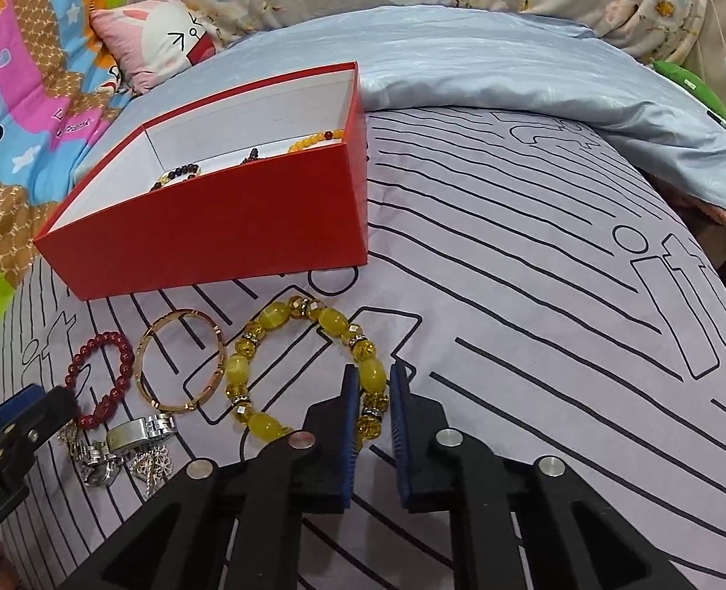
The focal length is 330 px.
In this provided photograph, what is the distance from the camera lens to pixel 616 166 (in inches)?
8.20

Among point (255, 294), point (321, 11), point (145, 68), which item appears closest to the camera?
point (255, 294)

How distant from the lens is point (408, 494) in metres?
0.064

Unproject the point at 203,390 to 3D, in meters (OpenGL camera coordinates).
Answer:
(-0.071, -0.043, -0.132)

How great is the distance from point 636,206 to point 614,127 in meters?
0.184

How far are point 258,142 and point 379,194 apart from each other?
16.1cm

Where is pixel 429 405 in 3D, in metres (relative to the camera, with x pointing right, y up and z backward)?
(0.020, -0.033, -0.094)

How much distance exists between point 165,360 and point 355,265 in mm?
111

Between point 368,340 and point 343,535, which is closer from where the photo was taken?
point 343,535

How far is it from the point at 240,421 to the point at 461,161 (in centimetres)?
21.2

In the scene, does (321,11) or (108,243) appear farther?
(321,11)

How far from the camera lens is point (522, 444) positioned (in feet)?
0.334

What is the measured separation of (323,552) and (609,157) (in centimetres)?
34.3

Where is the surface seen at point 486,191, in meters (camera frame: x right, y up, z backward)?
(0.077, 0.066, -0.192)

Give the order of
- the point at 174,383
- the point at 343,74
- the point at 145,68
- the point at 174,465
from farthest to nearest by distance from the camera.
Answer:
the point at 145,68, the point at 343,74, the point at 174,383, the point at 174,465

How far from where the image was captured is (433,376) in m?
0.125

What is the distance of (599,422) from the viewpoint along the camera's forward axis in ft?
0.322

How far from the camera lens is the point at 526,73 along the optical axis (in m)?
0.289

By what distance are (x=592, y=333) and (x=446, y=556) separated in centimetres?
10.9

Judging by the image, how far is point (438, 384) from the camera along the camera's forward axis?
0.123 metres

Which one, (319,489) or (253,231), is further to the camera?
(253,231)

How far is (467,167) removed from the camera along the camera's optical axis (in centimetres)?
21.1

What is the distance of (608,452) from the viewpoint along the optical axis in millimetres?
90
